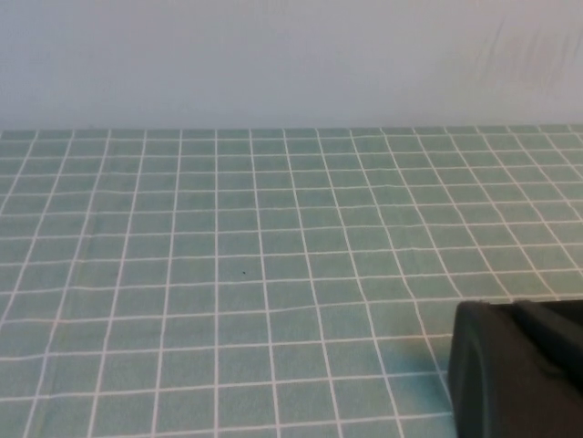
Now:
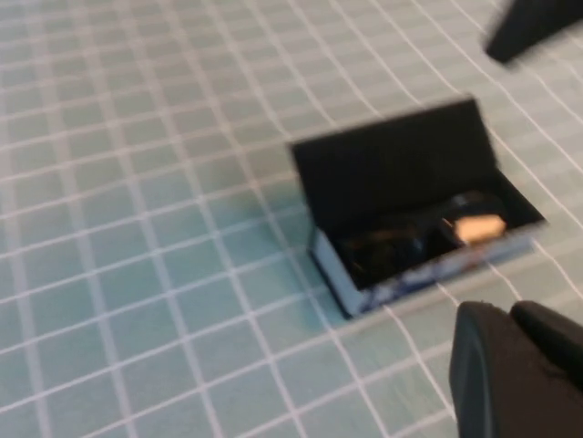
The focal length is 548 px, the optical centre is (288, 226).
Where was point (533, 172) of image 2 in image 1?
out of view
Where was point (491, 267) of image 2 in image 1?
out of view
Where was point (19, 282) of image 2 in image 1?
[215, 377]
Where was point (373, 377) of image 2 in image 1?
out of view
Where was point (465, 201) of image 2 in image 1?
out of view
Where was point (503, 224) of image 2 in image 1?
out of view
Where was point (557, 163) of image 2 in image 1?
out of view
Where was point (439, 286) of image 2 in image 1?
out of view
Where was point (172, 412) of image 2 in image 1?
out of view
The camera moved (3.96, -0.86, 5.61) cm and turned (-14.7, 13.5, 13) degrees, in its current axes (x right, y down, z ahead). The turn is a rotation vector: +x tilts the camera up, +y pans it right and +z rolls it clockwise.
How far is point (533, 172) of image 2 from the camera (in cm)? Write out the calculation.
In image 1: out of view, so can't triangulate
Depth: about 47.1 cm
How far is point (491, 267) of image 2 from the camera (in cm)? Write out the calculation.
In image 1: out of view, so can't triangulate
Depth: about 41.1 cm
